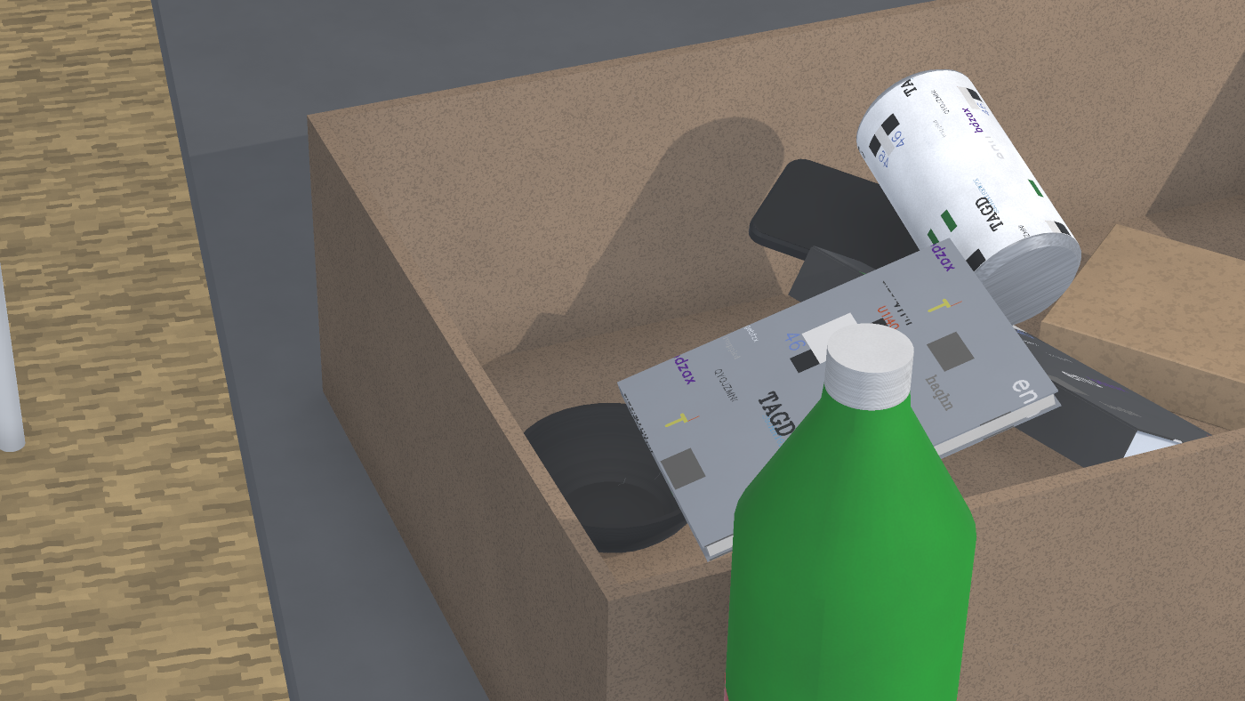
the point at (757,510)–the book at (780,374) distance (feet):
0.9
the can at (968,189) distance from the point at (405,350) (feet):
0.9
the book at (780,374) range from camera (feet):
4.0
